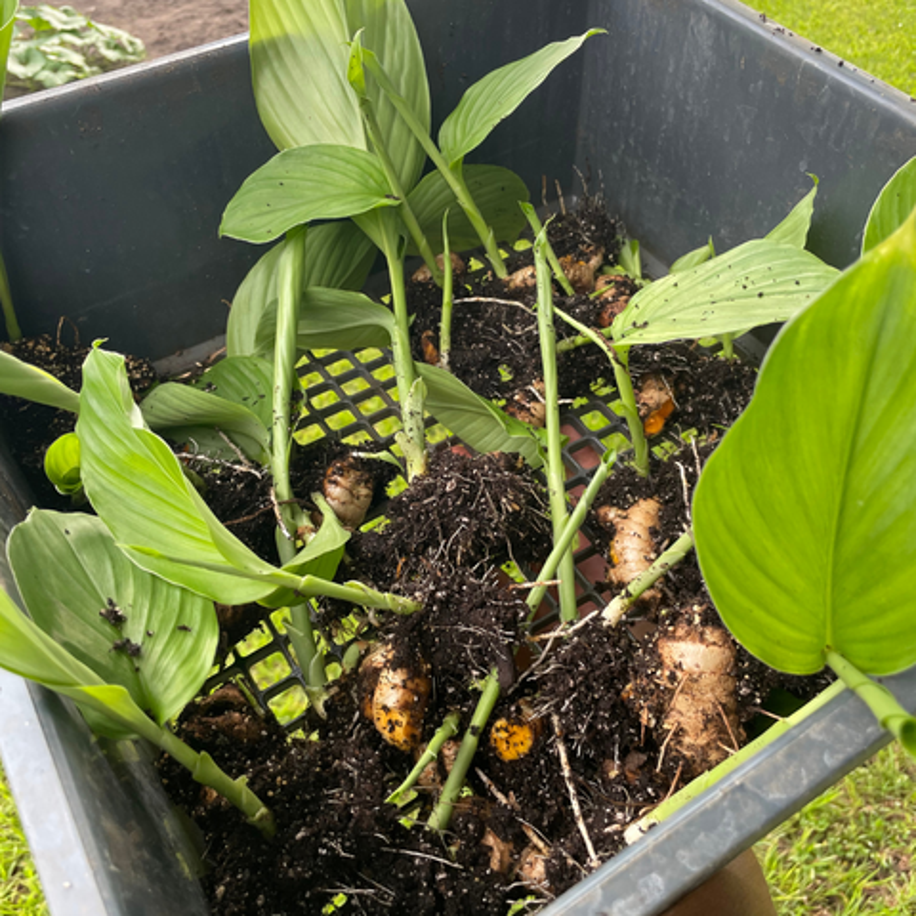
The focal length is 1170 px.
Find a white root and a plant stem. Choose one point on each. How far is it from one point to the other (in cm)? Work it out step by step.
White root: pixel (630, 539), depth ≈ 65.7 cm
Plant stem: pixel (283, 445), depth ≈ 69.1 cm
Offset across the image ≈ 20.7 cm
Depth offset = 69.1 - 65.7 = 3.4 cm
Straight-line distance = √(offset across the image² + depth offset²) = √(20.7² + 3.4²) = 21.0 cm
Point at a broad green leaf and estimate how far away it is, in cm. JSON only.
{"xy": [153, 495], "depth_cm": 56.6}
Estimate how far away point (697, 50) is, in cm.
77.4
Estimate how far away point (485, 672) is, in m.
0.613
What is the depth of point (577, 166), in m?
0.927
